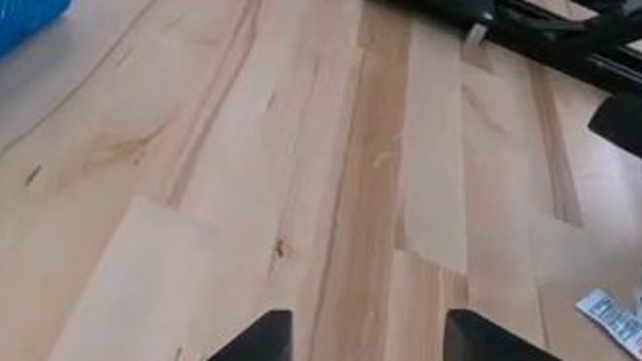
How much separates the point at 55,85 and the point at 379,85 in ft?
0.70

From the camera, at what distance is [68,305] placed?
242 mm

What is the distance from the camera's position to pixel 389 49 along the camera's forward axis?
0.49 meters

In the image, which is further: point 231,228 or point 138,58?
point 138,58

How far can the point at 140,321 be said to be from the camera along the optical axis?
0.25 metres

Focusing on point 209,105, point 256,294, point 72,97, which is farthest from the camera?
point 209,105

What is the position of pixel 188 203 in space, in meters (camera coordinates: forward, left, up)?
(0.304, 0.064, -0.012)

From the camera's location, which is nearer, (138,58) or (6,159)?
(6,159)

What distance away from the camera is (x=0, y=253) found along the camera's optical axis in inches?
9.78

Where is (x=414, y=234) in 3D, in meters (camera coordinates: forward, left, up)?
(0.345, -0.052, -0.030)

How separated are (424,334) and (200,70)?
0.676 ft

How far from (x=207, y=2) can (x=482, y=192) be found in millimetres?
228

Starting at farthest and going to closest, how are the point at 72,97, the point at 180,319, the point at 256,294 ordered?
1. the point at 72,97
2. the point at 256,294
3. the point at 180,319

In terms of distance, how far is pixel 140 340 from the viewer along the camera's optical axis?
0.24m

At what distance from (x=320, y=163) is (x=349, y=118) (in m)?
0.06

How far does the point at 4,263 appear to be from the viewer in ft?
0.81

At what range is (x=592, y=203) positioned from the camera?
43.3 cm

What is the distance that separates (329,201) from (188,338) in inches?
4.71

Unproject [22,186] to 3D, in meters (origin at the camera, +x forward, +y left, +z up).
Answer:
(0.277, 0.133, -0.003)

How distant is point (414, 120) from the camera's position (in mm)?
429

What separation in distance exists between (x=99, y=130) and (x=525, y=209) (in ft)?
0.85

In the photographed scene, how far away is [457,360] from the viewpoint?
0.10 metres

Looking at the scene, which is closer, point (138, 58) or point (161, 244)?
point (161, 244)
